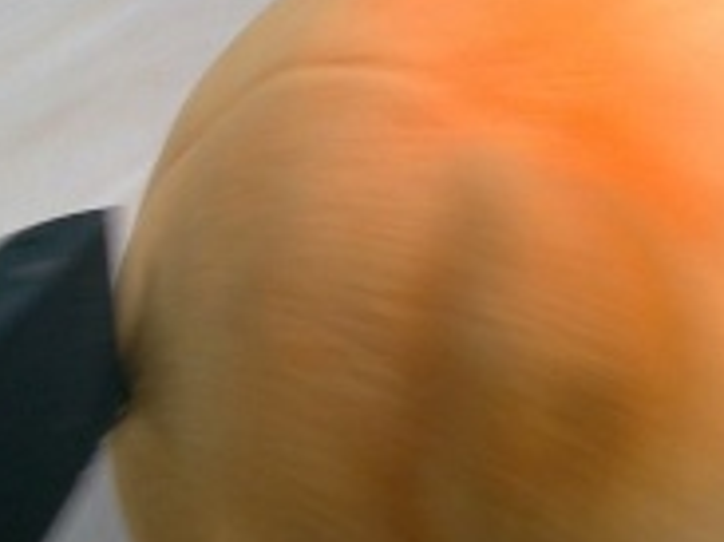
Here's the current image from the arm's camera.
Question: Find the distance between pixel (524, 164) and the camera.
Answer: 0.07 m

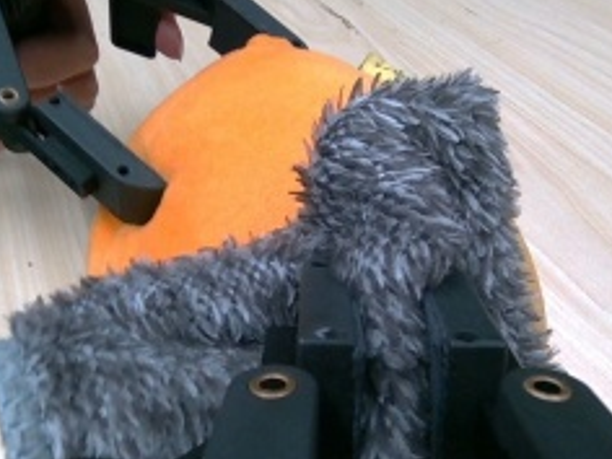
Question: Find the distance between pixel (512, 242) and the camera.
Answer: 0.09 m

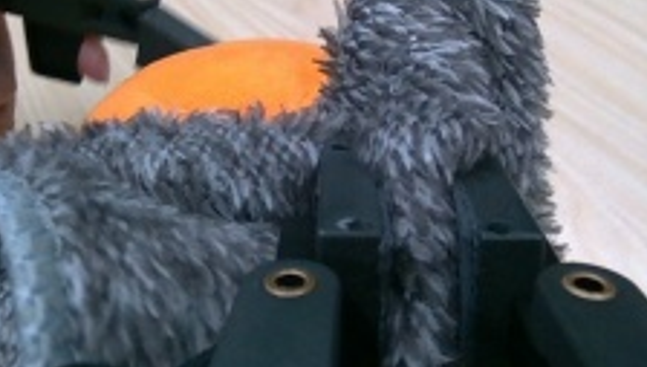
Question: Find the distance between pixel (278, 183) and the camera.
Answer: 0.10 m

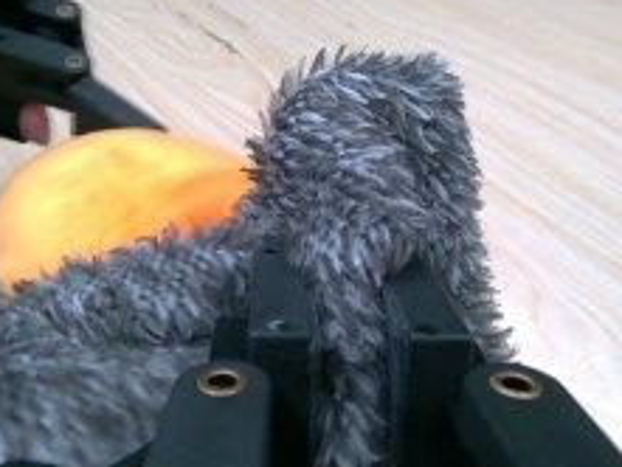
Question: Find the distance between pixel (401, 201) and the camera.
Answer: 0.09 m

